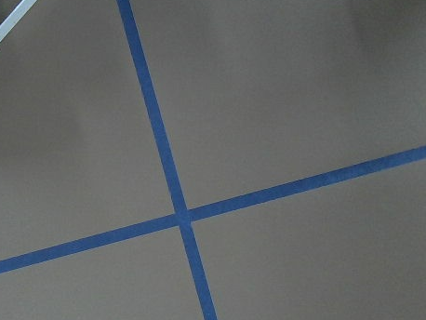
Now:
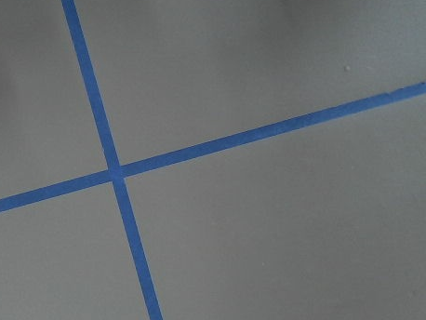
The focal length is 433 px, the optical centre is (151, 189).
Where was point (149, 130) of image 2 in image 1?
[216, 174]
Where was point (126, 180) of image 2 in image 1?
[193, 224]
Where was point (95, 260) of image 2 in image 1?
[161, 305]
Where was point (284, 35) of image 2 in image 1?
[360, 74]
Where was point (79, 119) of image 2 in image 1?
[146, 163]
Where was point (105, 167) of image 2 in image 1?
[172, 211]
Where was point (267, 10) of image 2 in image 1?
[342, 48]
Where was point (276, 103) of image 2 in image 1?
[351, 145]
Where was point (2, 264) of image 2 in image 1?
[70, 306]
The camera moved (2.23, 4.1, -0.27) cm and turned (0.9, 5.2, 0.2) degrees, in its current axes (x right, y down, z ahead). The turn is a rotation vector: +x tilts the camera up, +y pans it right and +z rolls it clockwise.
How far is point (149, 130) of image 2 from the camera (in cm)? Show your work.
In image 1: (216, 174)
Lens distortion: small
Without the rotation = (216, 174) rotated by (-0.9, -5.2, -0.2) degrees = (176, 181)
Disparity in y = 181 − 130 = 51 px
Pixels from centre = 181 − 189 = -8 px
Depth = (focal length × move down − pixels from centre × move ahead) ÷ disparity = (433 × 4.1 − (-8) × (-0.27)) ÷ 51 = (1775.3 − 2.16) ÷ 51 = 1773.14 ÷ 51 = 34.8 cm
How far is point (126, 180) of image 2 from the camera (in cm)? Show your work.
In image 1: (193, 224)
Lens distortion: small
Without the rotation = (193, 224) rotated by (-0.9, -5.2, -0.2) degrees = (154, 231)
Disparity in y = 231 − 180 = 51 px
Pixels from centre = 231 − 189 = 42 px
Depth = (focal length × move down − pixels from centre × move ahead) ÷ disparity = (433 × 4.1 − 42 × (-0.27)) ÷ 51 = (1775.3 − (-11.34)) ÷ 51 = 1786.64 ÷ 51 = 35.0 cm
